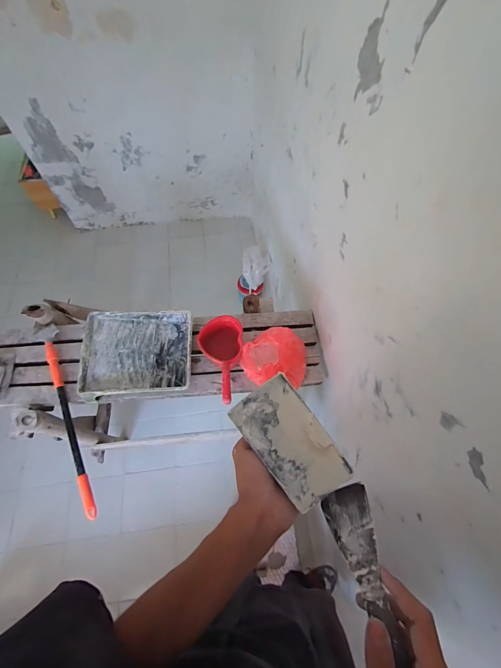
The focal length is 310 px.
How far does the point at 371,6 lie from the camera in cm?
54.6

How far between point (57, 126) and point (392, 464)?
8.114 feet

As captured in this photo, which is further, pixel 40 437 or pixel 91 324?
pixel 40 437

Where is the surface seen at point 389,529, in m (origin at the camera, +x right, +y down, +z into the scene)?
(0.324, 0.457, 0.723)

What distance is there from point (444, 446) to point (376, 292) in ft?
1.02

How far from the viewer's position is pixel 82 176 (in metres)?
2.18

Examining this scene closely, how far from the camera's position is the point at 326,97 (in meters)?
0.78

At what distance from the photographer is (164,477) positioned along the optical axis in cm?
196.4

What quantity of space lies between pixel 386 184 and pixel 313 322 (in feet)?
1.97

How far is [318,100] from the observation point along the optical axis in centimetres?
83.5

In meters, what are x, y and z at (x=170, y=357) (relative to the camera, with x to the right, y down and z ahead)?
(-0.274, 0.082, 1.061)

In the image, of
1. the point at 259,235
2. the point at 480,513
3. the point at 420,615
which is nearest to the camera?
the point at 420,615

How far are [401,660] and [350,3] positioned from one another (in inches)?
39.66

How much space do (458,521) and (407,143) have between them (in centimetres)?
61.1

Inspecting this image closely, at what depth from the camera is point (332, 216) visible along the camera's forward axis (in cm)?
84.2

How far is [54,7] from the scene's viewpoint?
1.45 m

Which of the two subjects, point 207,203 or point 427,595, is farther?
point 207,203

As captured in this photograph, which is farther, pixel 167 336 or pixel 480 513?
pixel 167 336

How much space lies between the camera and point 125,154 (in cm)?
215.9

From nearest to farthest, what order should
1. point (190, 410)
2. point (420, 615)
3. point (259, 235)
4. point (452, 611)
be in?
1. point (420, 615)
2. point (452, 611)
3. point (190, 410)
4. point (259, 235)

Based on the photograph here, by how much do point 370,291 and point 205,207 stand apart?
2202mm

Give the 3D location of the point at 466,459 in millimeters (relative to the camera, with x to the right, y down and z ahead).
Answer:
(315, 182, 451)

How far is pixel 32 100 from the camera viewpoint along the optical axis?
1.74m
